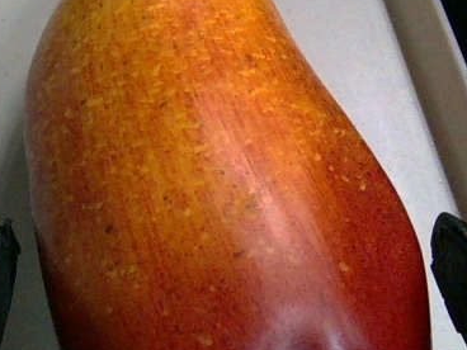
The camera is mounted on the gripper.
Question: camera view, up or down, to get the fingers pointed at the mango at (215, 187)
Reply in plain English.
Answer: Up.

